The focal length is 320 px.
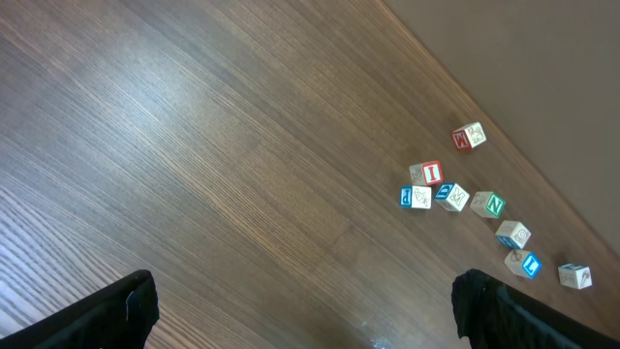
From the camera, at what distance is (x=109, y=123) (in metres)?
0.363

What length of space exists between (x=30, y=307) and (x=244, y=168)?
0.269 meters

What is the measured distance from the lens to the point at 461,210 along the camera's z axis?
1.582 ft

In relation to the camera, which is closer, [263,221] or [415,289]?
[263,221]

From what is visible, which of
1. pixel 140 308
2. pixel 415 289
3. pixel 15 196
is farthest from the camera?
pixel 415 289

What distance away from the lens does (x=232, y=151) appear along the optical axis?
398 millimetres

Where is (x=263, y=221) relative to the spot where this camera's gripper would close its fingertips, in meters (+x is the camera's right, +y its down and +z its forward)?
(-0.061, 0.025, 0.306)

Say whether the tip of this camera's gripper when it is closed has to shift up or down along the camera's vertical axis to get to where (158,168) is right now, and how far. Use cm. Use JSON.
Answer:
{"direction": "up", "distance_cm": 4.2}

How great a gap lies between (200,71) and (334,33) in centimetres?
19.6

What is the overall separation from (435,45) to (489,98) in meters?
0.120

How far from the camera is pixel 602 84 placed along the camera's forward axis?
370 millimetres

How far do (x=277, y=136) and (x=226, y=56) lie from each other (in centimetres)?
12.2

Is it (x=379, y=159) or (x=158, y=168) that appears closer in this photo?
(x=158, y=168)

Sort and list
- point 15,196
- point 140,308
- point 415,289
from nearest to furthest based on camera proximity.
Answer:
1. point 140,308
2. point 15,196
3. point 415,289

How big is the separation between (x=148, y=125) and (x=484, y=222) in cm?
50.1

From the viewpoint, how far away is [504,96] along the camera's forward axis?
47.0 centimetres

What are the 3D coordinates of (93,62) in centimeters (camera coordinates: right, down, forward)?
(-25.5, -13.2, 36.4)

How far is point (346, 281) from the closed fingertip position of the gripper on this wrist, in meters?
0.351

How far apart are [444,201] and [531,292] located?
237mm

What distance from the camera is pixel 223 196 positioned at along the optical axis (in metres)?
0.390

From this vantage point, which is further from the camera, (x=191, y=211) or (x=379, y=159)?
(x=379, y=159)

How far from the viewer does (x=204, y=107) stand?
393mm

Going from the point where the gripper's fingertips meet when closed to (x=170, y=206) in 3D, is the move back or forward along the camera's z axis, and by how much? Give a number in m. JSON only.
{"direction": "forward", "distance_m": 0.278}

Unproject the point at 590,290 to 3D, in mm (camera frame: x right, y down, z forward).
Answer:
(486, 200, 542)

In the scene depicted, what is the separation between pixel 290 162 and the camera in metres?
0.417

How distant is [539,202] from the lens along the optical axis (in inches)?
20.72

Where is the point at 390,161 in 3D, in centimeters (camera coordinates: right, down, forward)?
(11.5, -2.0, 45.7)
